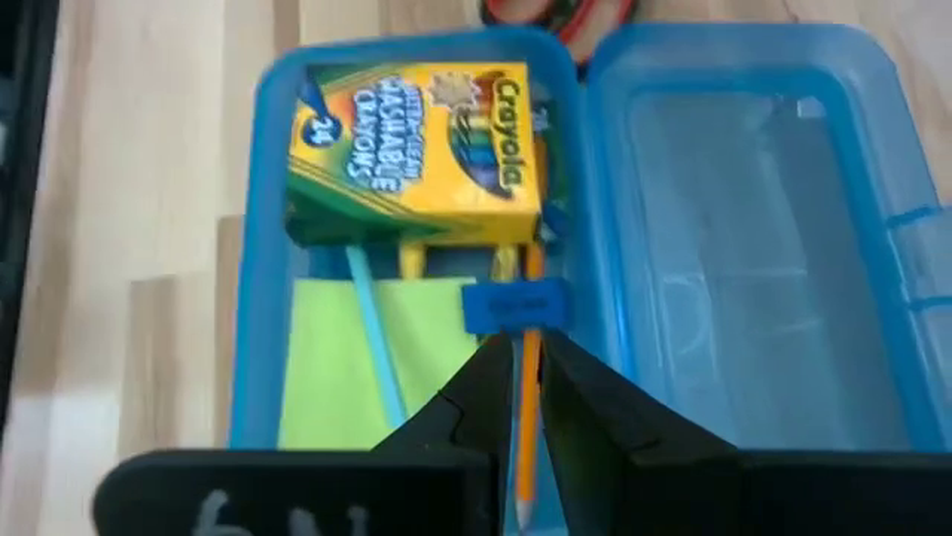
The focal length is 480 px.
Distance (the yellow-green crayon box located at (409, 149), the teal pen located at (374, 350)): 79 mm
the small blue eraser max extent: 42 mm
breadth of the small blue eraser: 20 mm
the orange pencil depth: 187 mm
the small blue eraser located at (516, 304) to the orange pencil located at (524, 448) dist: 56 mm
